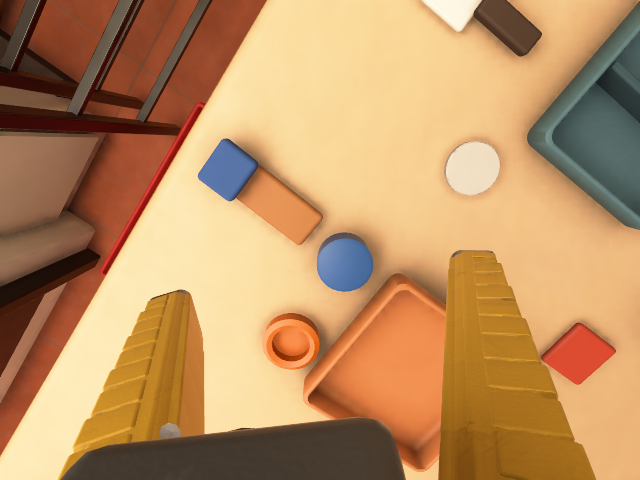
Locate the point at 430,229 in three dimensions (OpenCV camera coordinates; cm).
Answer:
(9.7, -0.9, 30.1)

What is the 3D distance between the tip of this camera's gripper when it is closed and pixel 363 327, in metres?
0.14

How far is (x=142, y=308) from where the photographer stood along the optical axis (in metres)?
0.33

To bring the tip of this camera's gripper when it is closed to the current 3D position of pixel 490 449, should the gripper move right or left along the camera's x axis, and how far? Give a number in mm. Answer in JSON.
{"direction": "right", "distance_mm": 30}

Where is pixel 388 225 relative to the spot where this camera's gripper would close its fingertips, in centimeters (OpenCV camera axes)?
(6.0, -4.0, 13.3)

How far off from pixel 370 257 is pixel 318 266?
4.4 centimetres

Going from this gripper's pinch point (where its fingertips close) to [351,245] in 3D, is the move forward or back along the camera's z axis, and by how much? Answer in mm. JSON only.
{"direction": "forward", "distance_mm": 116}

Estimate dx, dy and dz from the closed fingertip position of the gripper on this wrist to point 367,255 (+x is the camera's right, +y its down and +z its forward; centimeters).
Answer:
(3.9, -1.5, 11.9)

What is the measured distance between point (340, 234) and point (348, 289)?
0.157 feet

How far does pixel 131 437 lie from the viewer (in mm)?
77

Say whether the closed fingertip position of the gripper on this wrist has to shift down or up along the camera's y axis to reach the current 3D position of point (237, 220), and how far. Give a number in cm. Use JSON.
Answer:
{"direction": "up", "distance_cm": 4.5}

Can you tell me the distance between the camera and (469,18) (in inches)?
9.87

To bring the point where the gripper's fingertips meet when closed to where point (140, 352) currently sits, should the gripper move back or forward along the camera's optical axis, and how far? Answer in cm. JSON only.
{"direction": "back", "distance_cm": 5.5}

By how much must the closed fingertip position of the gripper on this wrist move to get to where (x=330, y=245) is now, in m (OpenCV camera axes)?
(0.008, -0.023, 0.117)

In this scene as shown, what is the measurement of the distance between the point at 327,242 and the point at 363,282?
0.151ft

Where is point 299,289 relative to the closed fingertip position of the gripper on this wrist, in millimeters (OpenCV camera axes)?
(-20, 19, 152)

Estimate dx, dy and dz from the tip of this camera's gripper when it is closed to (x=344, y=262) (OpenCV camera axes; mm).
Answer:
(20, -9, 120)

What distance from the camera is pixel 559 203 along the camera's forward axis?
29.2cm

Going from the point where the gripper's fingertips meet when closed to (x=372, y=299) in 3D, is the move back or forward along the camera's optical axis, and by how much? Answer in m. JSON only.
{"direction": "forward", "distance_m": 0.144}

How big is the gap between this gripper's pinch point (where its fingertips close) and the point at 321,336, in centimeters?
17.8
